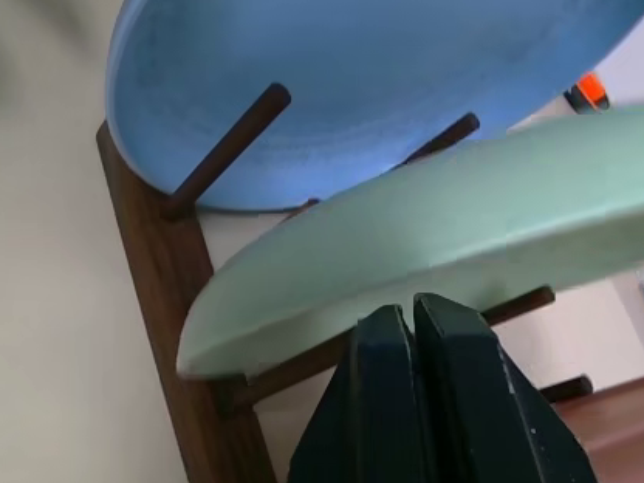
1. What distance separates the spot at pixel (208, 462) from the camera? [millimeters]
197
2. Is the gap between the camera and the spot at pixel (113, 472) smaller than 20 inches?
Yes
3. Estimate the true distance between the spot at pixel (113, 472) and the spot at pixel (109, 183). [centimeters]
10.5
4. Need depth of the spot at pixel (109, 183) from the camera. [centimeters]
23.4
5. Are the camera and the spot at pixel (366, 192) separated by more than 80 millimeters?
Yes
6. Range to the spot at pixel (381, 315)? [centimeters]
8.8
